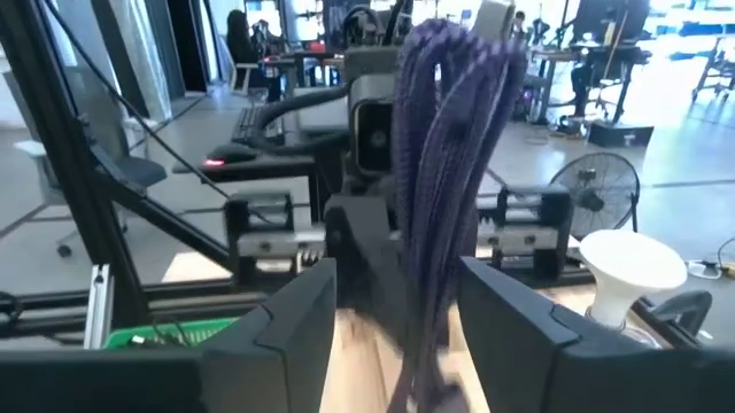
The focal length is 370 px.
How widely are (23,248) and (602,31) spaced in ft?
17.463

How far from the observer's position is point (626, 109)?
4424 millimetres

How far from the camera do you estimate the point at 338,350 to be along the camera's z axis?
488 millimetres

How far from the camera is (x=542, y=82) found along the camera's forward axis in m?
4.528

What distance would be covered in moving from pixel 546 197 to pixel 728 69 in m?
5.834

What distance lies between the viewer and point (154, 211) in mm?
462

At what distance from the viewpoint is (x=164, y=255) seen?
2.157m

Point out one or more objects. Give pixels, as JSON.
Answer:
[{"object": "cable", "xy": [442, 172]}]

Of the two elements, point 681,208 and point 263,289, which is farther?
point 681,208

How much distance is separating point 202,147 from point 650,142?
15.549 ft

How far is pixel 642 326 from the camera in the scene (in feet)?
1.675

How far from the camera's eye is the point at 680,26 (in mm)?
4045

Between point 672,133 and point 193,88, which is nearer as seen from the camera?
point 672,133

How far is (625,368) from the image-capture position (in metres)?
0.048

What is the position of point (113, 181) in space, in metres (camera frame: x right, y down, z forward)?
(-0.295, -0.031, 0.433)

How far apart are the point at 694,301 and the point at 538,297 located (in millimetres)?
615

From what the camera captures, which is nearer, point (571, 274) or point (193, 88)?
point (571, 274)

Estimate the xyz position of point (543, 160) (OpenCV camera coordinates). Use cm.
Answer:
(175.2, -47.5, 361.8)
